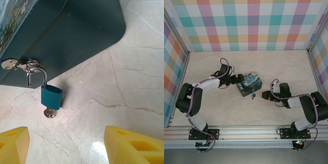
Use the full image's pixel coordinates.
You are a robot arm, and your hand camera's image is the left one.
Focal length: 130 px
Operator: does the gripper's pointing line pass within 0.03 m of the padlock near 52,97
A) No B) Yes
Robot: B
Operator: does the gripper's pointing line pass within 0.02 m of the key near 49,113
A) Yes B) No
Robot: B
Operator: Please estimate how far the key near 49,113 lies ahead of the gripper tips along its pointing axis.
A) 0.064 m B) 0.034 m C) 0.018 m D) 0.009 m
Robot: A
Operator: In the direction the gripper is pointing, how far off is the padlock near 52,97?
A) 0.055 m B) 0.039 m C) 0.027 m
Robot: A
